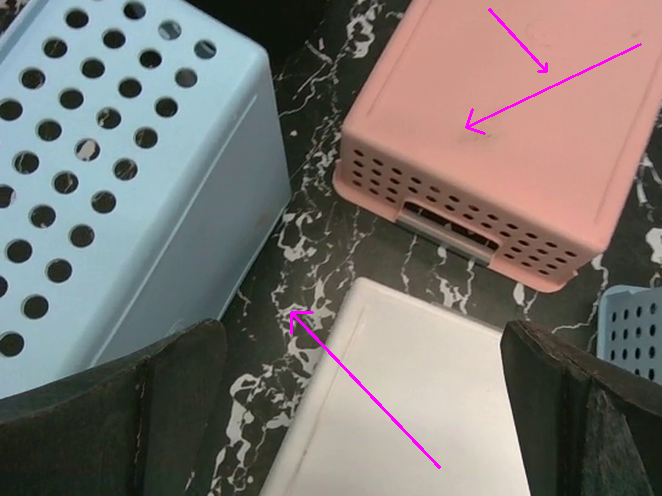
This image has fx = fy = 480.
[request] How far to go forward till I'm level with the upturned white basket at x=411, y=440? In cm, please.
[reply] It's 1.8 cm.
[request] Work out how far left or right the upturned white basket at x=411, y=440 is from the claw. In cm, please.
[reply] Roughly 2.2 cm right for the upturned white basket at x=411, y=440.
